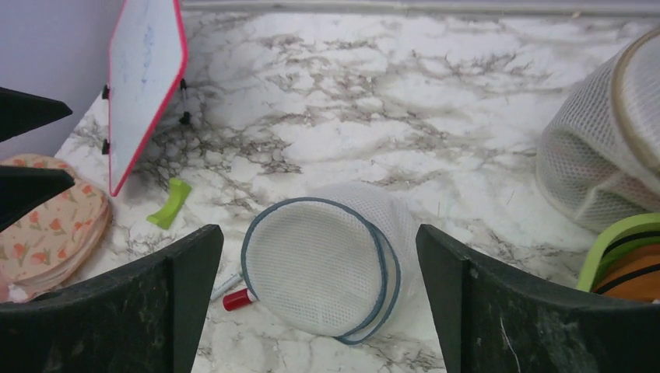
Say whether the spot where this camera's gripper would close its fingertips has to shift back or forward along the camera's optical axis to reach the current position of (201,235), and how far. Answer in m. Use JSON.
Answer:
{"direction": "back", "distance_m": 0.022}

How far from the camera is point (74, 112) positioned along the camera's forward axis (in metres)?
0.726

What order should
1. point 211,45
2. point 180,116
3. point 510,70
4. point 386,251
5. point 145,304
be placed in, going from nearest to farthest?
point 145,304
point 386,251
point 510,70
point 180,116
point 211,45

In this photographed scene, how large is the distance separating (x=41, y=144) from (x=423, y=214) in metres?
0.765

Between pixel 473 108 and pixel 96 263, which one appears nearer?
pixel 473 108

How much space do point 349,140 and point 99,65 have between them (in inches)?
25.38

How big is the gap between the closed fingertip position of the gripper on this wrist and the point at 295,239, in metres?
0.220

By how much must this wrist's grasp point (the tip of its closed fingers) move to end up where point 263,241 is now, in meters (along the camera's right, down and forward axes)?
(-0.068, 0.039, 0.217)

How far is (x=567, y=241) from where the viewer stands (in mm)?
357

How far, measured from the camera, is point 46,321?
0.058 m

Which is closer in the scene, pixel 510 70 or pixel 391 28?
pixel 510 70

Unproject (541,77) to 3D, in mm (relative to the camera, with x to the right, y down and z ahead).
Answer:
(281, -150, 449)

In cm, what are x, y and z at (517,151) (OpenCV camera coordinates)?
(22.9, -4.6, 41.4)

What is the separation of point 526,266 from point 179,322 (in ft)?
1.184

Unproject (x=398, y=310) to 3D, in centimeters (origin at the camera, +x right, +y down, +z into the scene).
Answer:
(7.3, 13.6, 37.6)

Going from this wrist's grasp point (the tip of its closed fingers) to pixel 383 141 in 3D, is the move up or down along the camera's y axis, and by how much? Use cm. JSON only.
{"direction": "up", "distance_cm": 8.5}

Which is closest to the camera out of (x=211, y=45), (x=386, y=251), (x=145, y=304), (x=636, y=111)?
(x=145, y=304)

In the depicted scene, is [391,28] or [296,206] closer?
[296,206]

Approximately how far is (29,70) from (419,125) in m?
0.743

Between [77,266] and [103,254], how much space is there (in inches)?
1.43

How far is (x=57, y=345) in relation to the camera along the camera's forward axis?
60 millimetres

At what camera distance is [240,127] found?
564 millimetres

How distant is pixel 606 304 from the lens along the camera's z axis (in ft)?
0.200

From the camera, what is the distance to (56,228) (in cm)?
55.1

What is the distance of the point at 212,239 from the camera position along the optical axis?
0.138 metres

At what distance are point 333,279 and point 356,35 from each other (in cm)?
42.7

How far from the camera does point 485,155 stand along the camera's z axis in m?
0.424
